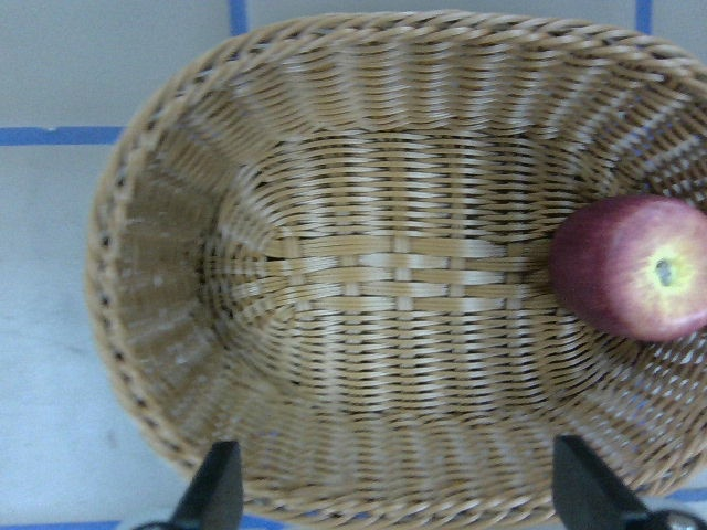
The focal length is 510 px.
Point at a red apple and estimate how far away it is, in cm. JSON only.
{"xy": [630, 253], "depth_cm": 24.0}
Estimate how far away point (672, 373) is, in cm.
29.3
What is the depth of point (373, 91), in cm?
26.8
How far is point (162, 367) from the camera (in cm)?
25.6
